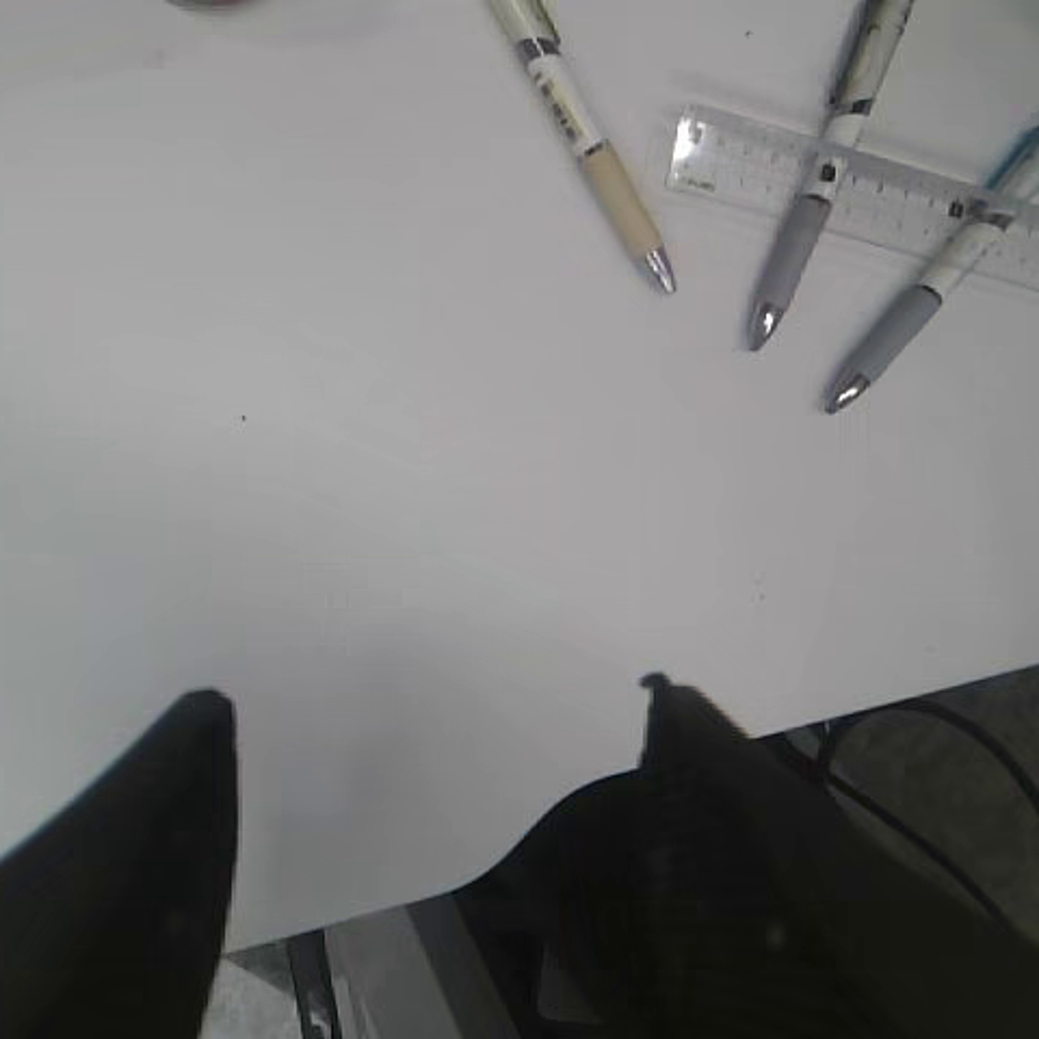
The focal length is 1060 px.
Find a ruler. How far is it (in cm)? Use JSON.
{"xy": [734, 161], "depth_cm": 36.9}
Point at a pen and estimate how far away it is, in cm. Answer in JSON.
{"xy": [605, 163], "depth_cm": 35.2}
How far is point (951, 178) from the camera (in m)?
0.381
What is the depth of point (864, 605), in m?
0.389
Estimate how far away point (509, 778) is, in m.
0.366
